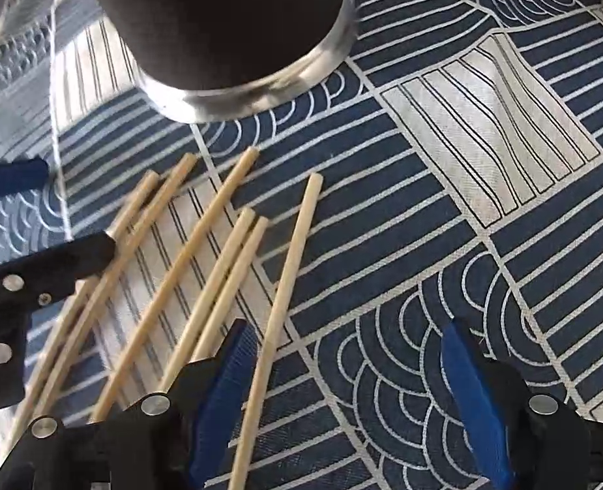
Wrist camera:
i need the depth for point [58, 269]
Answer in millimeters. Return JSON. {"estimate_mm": 125}
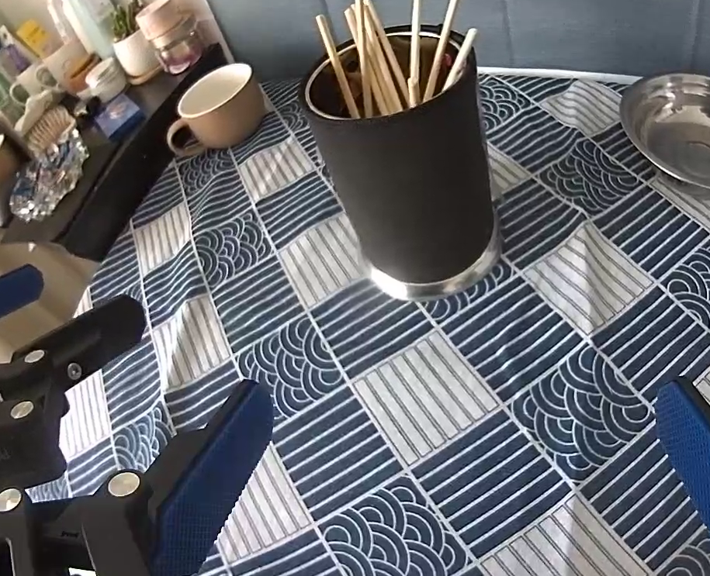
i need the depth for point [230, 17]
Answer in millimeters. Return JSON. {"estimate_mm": 547}
